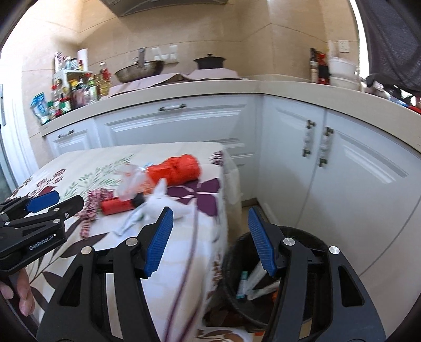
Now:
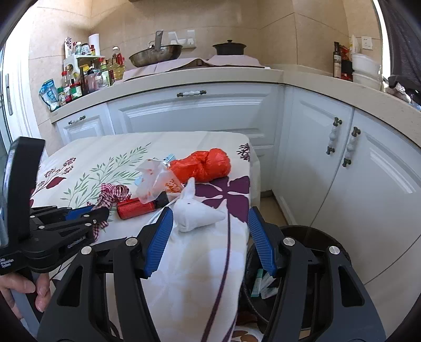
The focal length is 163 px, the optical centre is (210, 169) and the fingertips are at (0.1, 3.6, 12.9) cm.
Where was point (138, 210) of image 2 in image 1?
[117, 208]
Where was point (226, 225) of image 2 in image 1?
[193, 218]
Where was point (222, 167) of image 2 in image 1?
[192, 170]
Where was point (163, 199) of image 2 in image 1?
[140, 199]
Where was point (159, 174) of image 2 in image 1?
[136, 176]
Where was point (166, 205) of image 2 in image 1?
[142, 203]
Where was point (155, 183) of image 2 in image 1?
[132, 184]
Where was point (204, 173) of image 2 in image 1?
[176, 176]
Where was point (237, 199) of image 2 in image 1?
[206, 197]
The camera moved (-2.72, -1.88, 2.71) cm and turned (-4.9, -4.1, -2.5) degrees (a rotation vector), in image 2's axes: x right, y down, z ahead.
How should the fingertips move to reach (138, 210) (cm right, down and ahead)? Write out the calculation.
Match in image 1: (117, 208)
Lens distortion: too large to triangulate
Depth ≈ 18.9 cm
Right of the camera ≈ -9.3 cm
Down from the camera ≈ 5.1 cm
From the fingertips = (right, down, depth) − fingertips = (-9.3, 5.1, 18.9) − (0.1, 3.6, 12.9) = (-9.4, 1.5, 6.0) cm
If I closed now, would that point be between the fingertips? no
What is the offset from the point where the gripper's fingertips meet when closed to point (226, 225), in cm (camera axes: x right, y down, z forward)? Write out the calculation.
Match in image 1: (193, 218)
Lens distortion: too large to triangulate
Depth ≈ 17.8 cm
Right of the camera ≈ 1.8 cm
Down from the camera ≈ 6.4 cm
From the fingertips = (right, down, depth) − fingertips = (1.8, 6.4, 17.8) − (0.1, 3.6, 12.9) = (1.7, 2.8, 4.9) cm
If I closed now, would that point be between the fingertips? no
